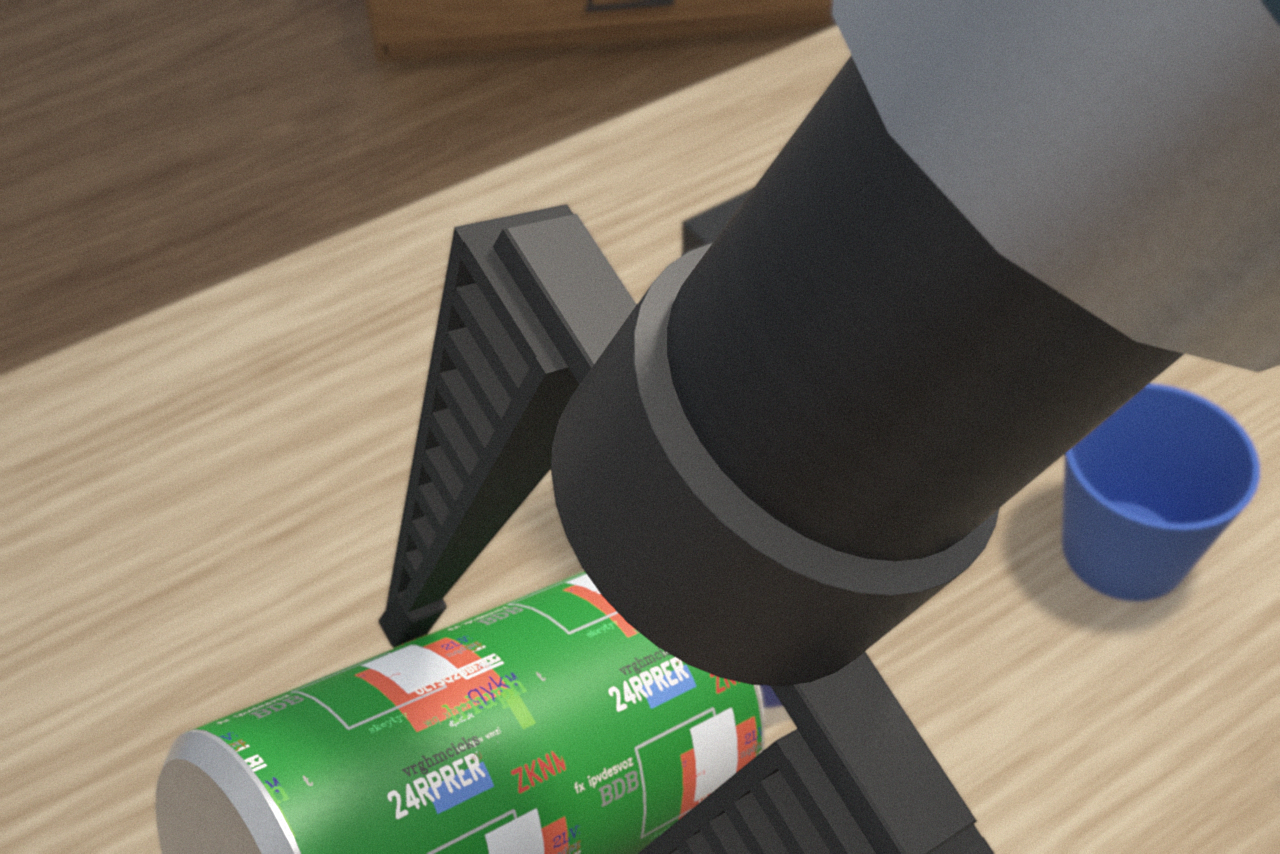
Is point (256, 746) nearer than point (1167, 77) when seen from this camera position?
No

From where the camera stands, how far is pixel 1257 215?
140 mm

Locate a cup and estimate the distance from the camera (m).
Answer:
(1154,479), 0.750 m

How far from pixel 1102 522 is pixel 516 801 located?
0.453m

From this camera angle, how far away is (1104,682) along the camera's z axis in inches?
27.63

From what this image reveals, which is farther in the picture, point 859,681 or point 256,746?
point 256,746

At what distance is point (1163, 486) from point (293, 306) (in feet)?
1.597

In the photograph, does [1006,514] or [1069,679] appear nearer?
[1069,679]

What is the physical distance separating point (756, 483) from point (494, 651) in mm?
133

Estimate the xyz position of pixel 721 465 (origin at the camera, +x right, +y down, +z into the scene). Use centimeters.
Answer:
(1.1, 0.5, 20.3)

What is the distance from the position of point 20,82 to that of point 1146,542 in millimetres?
2347

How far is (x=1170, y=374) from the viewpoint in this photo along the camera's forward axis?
82.6 centimetres

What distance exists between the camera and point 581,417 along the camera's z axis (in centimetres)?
22.7

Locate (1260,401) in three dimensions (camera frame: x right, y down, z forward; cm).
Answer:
(33.4, -1.4, 81.3)

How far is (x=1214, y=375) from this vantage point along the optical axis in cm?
82.5

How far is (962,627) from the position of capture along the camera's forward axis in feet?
2.371

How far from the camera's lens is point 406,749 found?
0.960 feet

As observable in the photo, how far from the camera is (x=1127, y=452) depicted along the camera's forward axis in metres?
0.744
